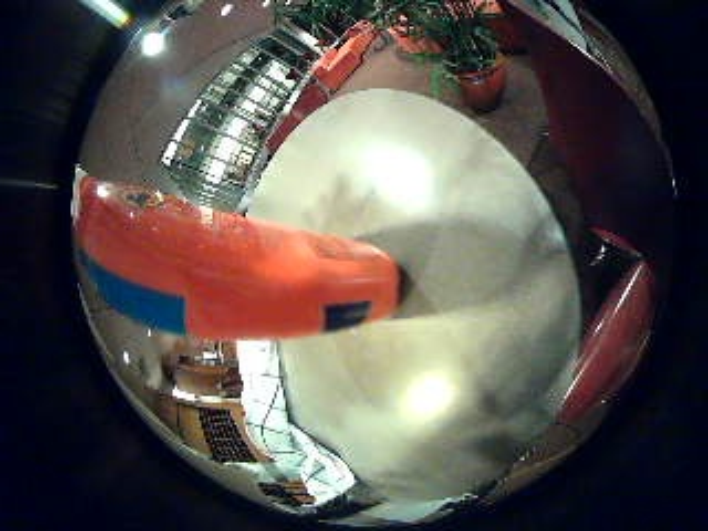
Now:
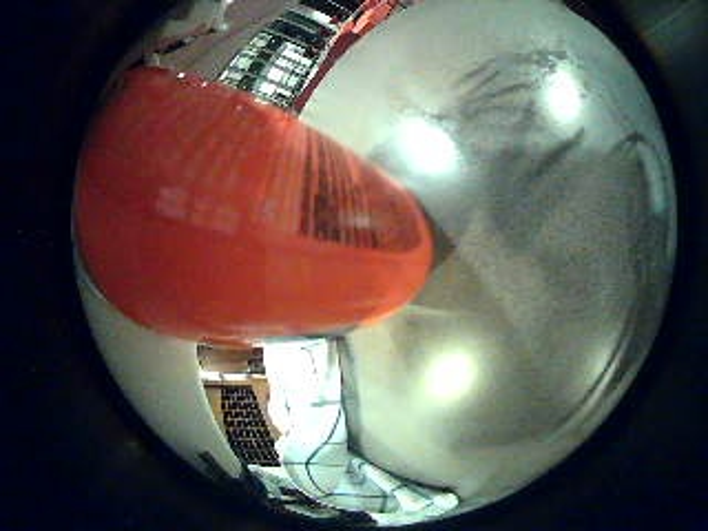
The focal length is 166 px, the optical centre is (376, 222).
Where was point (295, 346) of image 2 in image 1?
[257, 347]
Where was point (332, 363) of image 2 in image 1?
[273, 352]
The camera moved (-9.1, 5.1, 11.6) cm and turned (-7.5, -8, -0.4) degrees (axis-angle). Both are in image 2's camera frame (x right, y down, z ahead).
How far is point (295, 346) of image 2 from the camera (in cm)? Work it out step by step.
Same point in image 1: (257, 347)
Lens distortion: too large to triangulate
Estimated depth ≈ 14.8 cm
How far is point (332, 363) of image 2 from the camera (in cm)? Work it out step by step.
Same point in image 1: (273, 352)
Lens distortion: too large to triangulate
Estimated depth ≈ 10.3 cm
